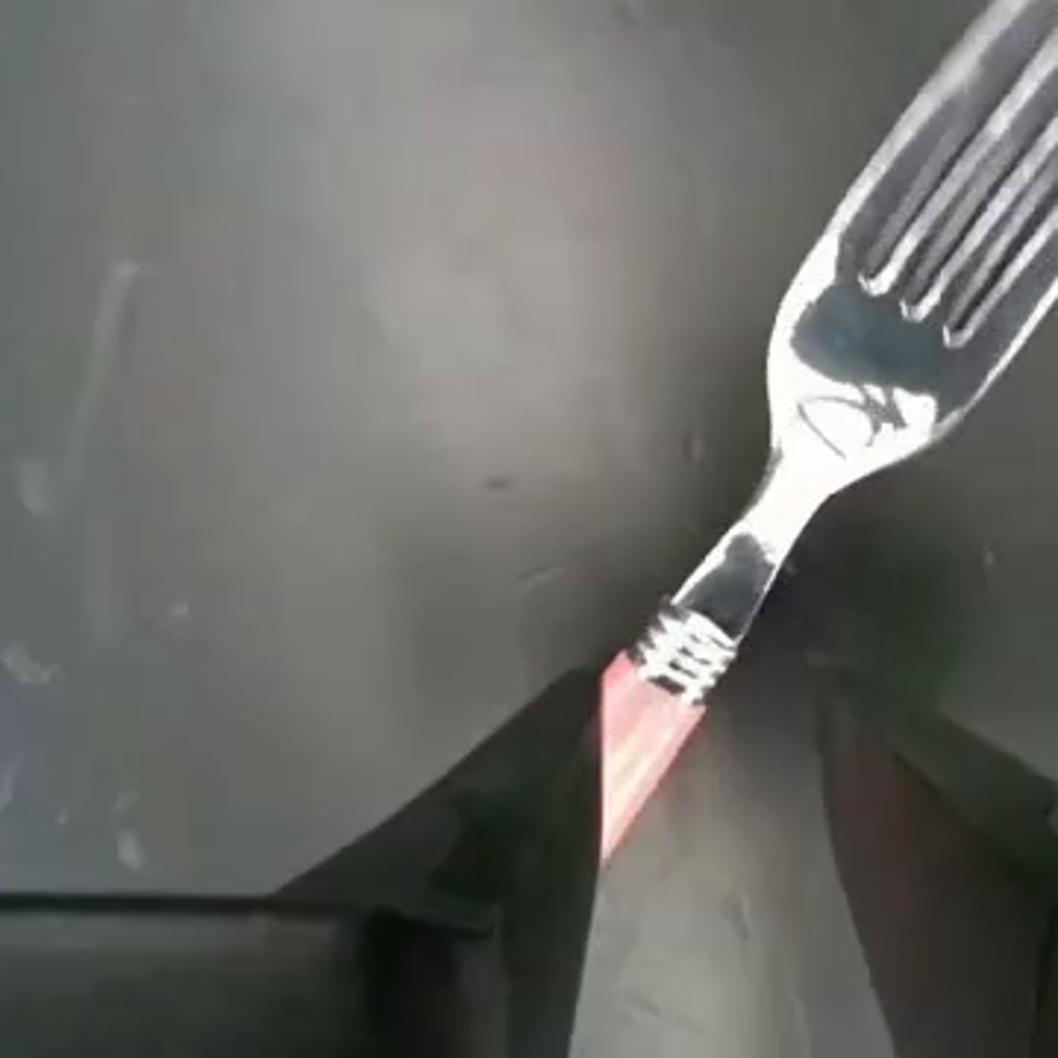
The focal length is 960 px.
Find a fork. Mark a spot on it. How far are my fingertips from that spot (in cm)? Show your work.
Where the fingertips would meet: at (708, 705), depth ≈ 11.0 cm
Fork: at (850, 383), depth ≈ 12.0 cm
Forward = object depth − fingertip depth = 12.0 − 11.0 = 1.0 cm
Right of the fingertips ≈ 1.9 cm
Down from the fingertips ≈ -3.9 cm
Total distance = √(forward² + right² + down²) = √(1.0² + 1.9² + (-3.9)²) = 4.5 cm
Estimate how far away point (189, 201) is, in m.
0.132
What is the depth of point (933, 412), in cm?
12.1
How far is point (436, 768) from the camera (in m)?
0.139
